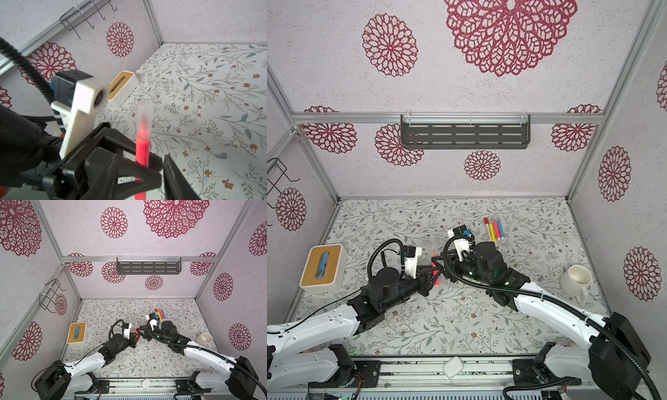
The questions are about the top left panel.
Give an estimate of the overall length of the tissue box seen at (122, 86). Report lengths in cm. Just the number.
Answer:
18.2
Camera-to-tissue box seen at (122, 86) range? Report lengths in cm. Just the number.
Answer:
52.8
